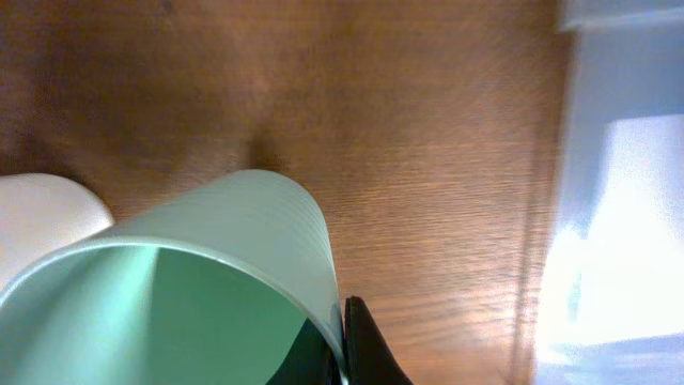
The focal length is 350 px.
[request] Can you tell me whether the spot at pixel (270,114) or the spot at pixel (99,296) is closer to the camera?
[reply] the spot at pixel (99,296)
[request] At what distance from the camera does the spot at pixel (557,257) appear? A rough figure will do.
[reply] 19 cm
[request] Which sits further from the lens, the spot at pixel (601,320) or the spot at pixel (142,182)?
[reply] the spot at pixel (601,320)
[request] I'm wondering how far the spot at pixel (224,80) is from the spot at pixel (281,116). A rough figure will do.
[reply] 3 cm
